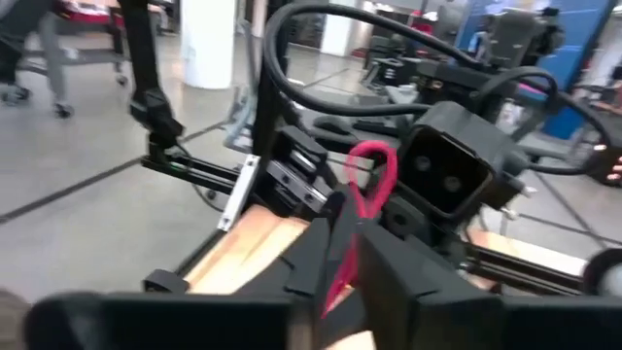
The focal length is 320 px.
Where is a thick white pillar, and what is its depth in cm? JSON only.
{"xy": [208, 16], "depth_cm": 351.8}
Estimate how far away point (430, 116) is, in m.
0.18
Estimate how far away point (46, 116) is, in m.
2.71
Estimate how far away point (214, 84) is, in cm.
393.2
